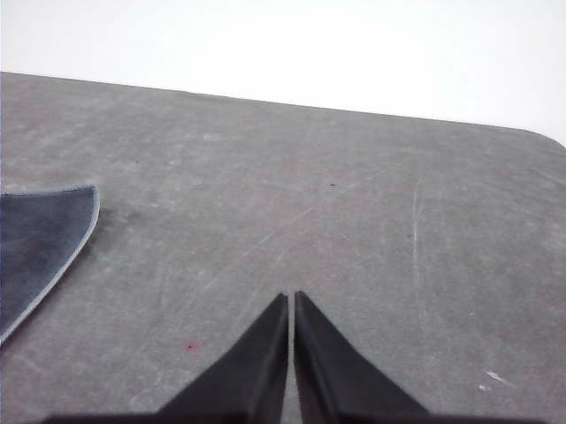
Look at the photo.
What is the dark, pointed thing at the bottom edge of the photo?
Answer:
Probably the gripper's fingers
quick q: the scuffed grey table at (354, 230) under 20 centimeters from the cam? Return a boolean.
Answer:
false
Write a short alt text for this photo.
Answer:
Mostly bare grey surface seen past a dark gripper
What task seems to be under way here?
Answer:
Unclear; no task is evident
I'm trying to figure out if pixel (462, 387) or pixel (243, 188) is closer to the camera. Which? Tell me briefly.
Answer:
Looks like pixel (462, 387).
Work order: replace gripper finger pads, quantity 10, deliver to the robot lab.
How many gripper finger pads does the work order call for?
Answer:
The work order calls for 10 gripper finger pads.
